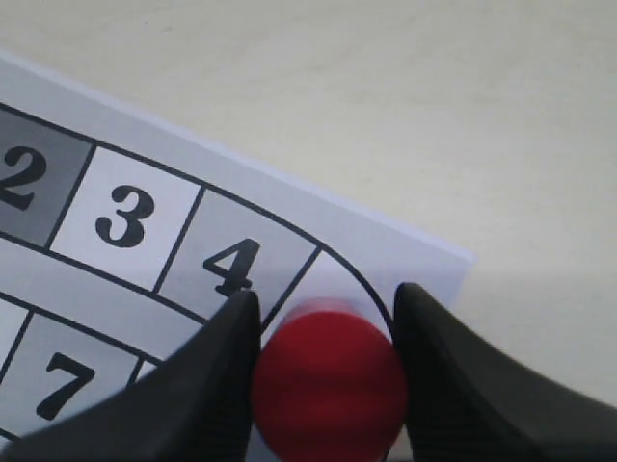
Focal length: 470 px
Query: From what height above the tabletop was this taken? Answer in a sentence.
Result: The camera is at 17.8 cm.
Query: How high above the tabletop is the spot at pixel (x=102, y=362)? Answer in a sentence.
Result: Its height is 0.0 cm.
